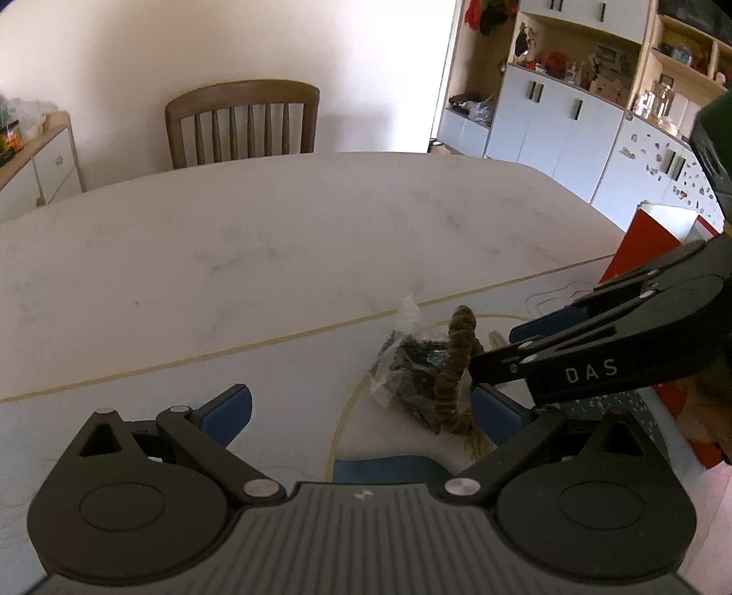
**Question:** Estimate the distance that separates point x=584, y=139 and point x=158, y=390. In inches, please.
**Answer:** About 90 inches.

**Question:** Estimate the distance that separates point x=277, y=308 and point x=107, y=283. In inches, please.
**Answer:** About 6 inches.

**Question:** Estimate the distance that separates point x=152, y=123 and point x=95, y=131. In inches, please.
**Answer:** About 7 inches.

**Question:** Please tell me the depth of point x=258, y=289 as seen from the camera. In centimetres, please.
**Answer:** About 23 centimetres.

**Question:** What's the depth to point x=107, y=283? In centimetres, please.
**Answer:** About 22 centimetres.

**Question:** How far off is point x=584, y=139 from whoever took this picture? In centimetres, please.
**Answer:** About 159 centimetres.

